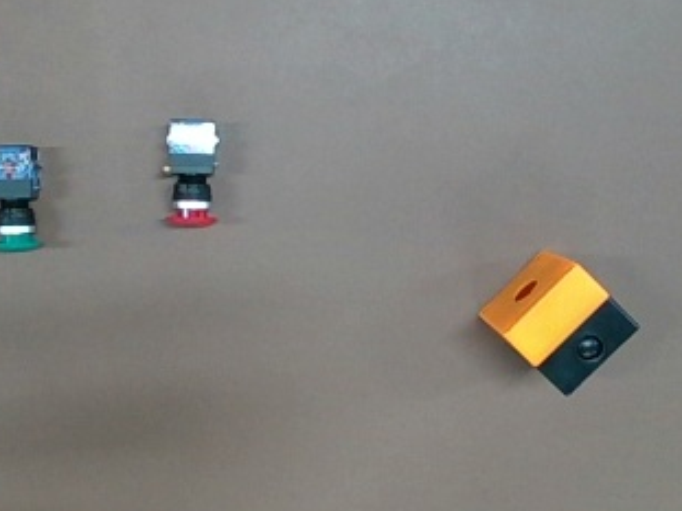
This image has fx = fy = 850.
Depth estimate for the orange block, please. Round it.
0.58 meters.

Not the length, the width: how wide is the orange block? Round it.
0.07 meters.

